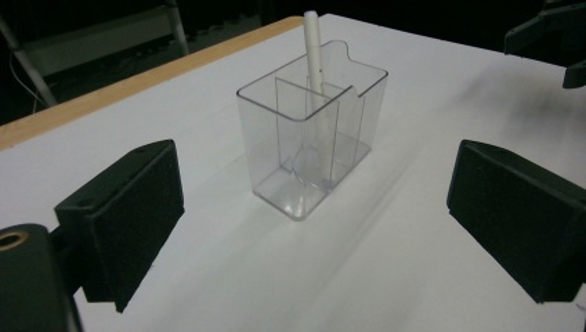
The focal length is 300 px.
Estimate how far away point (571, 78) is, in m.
0.27
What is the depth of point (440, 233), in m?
0.25
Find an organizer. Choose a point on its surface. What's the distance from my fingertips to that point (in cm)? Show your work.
Where the fingertips would meet: pixel (319, 171), depth ≈ 11.2 cm
Organizer: pixel (308, 129), depth ≈ 20.1 cm
Ahead = object depth − fingertip depth = 20.1 − 11.2 = 8.9 cm
Right of the fingertips ≈ 0.1 cm
Down from the fingertips ≈ -2.7 cm
Straight-line distance = √(ahead² + right² + down²) = √(8.9² + 0.1² + (-2.7)²) = 9.3 cm
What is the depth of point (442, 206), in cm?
26.8
